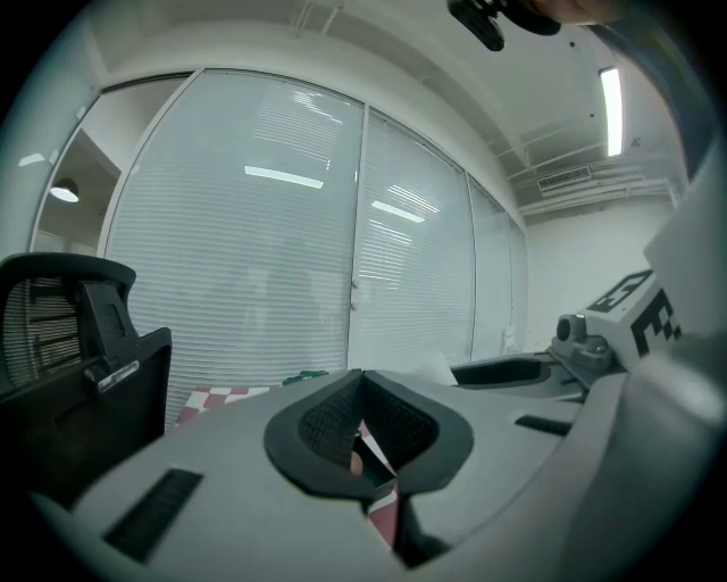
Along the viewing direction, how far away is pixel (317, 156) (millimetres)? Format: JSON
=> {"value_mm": 687}
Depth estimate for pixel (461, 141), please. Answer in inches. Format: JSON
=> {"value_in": 60.0}
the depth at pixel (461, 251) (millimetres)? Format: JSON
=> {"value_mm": 1221}
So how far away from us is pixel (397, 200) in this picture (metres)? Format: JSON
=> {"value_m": 0.912}
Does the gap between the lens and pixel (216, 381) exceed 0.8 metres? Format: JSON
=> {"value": false}
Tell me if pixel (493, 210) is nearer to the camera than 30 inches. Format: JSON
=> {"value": false}
